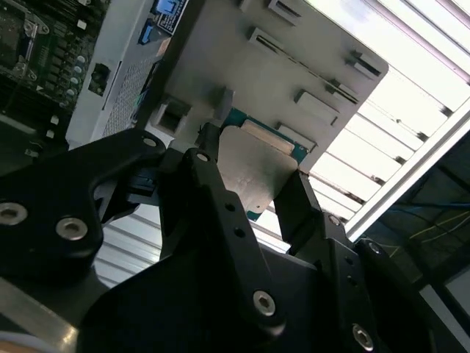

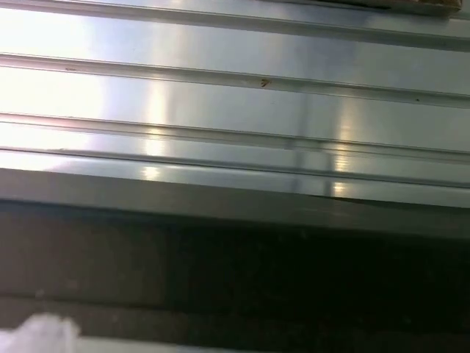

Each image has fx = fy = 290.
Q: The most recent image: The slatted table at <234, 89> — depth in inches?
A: 8.1
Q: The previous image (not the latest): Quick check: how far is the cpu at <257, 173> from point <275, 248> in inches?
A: 13.9
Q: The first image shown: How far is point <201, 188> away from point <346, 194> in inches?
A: 15.0
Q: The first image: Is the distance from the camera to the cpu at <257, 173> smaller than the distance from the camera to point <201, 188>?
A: No.
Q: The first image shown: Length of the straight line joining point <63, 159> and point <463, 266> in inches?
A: 60.8
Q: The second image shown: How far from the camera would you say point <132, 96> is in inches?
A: 7.9
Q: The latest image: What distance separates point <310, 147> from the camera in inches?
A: 8.3
